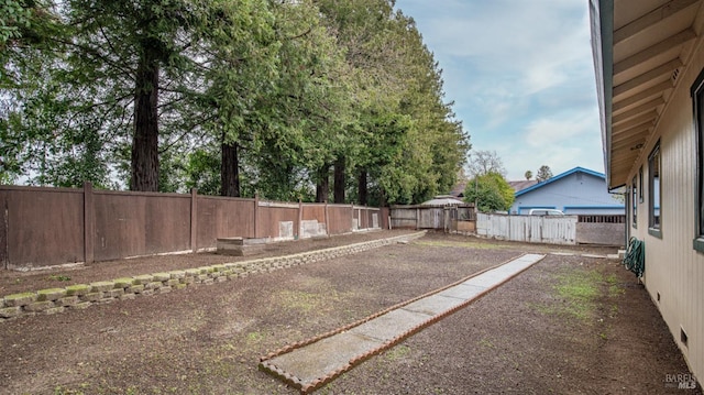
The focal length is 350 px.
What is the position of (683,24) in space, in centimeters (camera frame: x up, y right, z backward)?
(131, 252, -264)

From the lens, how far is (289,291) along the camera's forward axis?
19.2ft

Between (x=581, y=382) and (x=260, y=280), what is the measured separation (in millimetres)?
5167

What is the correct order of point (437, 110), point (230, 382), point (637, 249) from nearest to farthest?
point (230, 382) < point (637, 249) < point (437, 110)

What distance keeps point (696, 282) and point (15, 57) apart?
10771 millimetres

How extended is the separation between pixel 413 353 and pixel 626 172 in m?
9.64

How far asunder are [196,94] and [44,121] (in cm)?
389

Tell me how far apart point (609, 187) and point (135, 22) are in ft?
45.8

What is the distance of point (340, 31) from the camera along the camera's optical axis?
576 inches

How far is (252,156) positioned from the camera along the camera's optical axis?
51.5 feet

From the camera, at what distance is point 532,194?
2452 cm

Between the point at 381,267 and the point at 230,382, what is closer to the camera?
the point at 230,382

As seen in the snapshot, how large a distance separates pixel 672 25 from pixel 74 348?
5714 mm

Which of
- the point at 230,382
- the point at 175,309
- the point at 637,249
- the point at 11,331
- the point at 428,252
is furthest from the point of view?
the point at 428,252

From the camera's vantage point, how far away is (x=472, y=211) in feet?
60.4

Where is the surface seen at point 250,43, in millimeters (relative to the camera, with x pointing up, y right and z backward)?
(3046, -2012, -6867)

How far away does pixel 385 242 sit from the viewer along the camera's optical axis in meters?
13.3

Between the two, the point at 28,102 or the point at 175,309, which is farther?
the point at 28,102

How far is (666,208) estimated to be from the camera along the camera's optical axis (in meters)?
4.26

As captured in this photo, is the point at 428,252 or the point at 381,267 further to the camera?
the point at 428,252

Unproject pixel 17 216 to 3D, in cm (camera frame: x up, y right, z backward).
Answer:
(-29, -517, -536)

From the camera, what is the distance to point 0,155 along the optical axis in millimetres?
8492

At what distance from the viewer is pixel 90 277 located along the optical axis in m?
5.11
